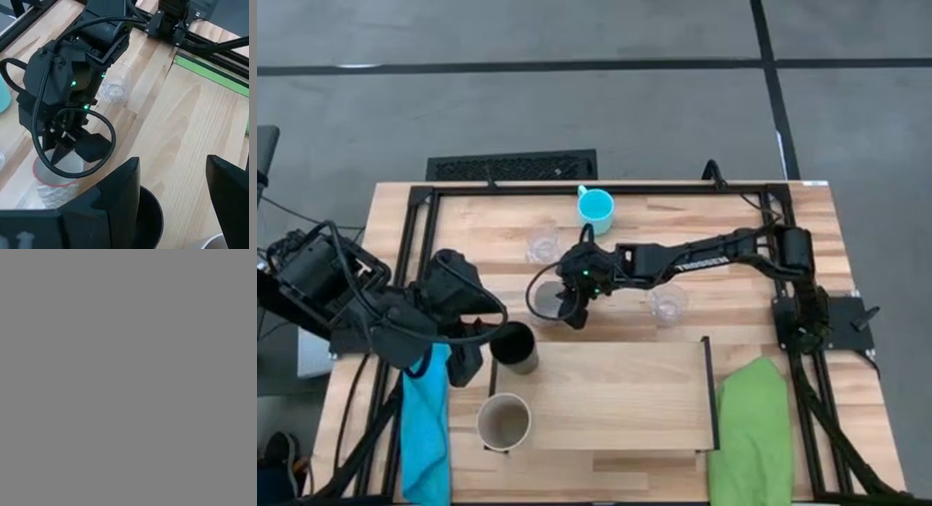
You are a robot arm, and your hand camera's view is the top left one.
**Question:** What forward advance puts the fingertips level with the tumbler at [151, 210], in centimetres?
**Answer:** 10.3 cm

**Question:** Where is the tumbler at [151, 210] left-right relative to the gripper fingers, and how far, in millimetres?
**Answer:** left: 11 mm

